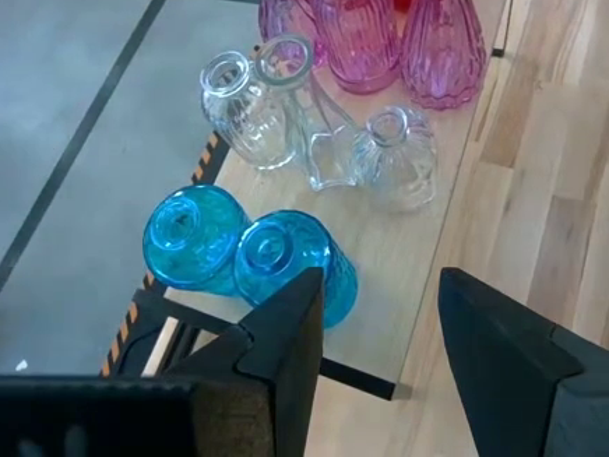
Test item: indicate whether the blue vase @ 199,221 is located left or right of the gripper. Tell me briefly.
Left for the blue vase @ 199,221.

How far forward until the jaws are level with the blue vase @ 199,221? In cm, please. Tell me briefly.
The blue vase @ 199,221 is 16.1 centimeters ahead.

